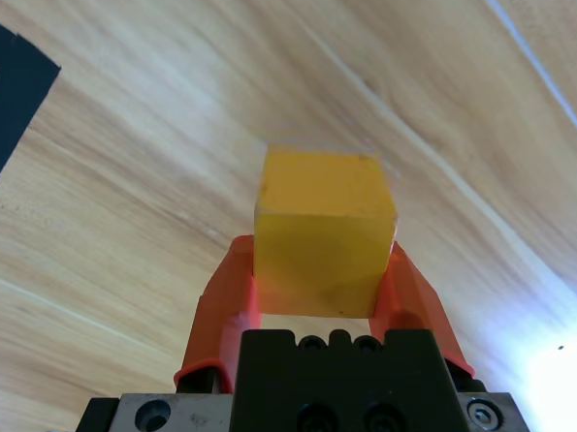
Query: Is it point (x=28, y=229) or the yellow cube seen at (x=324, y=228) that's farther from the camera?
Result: Point (x=28, y=229).
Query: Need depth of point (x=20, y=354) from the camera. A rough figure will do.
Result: Roughly 0.25 meters.
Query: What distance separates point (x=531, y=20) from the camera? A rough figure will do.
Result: Roughly 0.19 meters.
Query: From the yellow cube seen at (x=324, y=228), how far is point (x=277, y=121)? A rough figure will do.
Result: Roughly 0.10 meters.
